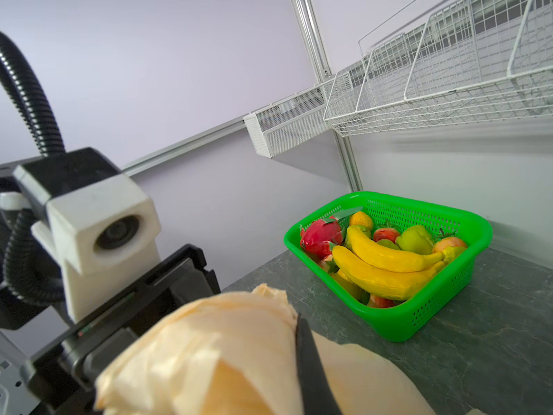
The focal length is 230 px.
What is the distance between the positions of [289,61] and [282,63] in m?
0.022

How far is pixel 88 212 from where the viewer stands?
0.094m

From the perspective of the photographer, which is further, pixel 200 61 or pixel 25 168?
pixel 200 61

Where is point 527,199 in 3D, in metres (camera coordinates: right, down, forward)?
(0.416, -0.013, 0.356)

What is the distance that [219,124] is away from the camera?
0.630m

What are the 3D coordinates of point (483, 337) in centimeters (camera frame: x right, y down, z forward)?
(28.7, 16.8, 30.8)

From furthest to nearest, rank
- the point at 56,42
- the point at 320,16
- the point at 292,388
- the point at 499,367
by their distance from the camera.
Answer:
the point at 320,16 > the point at 56,42 > the point at 499,367 > the point at 292,388

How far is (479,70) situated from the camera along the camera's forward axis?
0.325 metres

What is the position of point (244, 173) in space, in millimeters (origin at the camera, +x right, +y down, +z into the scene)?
(-91, -94, 689)

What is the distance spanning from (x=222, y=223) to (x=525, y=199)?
2.180 ft

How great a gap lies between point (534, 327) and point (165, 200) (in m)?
0.742

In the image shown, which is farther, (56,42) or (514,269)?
(56,42)

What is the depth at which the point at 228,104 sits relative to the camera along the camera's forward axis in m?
0.638

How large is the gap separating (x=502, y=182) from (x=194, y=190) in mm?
678

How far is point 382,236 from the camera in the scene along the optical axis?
49.9 cm

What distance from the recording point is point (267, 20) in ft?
2.063

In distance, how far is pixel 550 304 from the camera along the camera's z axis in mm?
303

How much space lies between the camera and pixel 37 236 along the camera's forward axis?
10.8 cm

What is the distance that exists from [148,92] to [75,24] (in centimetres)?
17.1

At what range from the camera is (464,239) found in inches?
14.94

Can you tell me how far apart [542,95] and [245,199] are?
614mm

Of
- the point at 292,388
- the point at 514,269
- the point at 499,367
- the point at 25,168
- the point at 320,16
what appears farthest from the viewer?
the point at 320,16

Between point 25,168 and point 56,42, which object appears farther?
point 56,42
